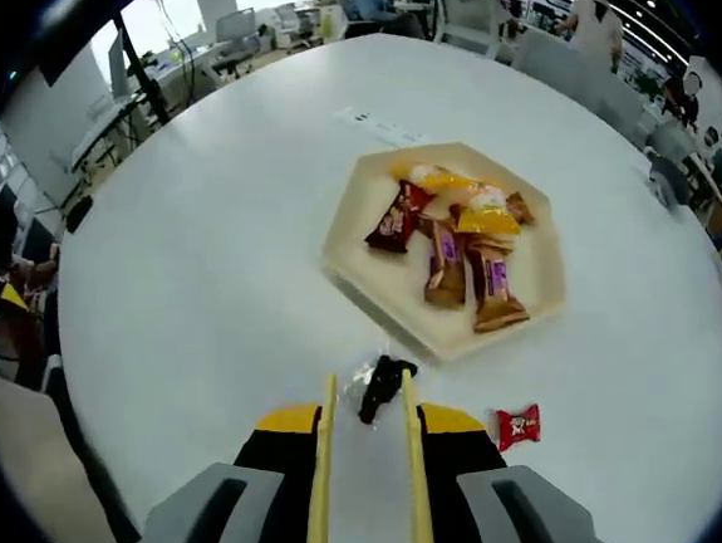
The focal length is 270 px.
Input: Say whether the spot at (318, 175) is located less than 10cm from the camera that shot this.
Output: Nope.
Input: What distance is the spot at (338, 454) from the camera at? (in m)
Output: About 0.152m.
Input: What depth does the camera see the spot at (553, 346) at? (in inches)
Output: About 6.9in.
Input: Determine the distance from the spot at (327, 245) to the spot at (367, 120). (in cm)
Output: About 23.5cm.
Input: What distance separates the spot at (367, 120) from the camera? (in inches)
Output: About 13.0in.
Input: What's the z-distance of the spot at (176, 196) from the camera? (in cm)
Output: About 29.2cm.
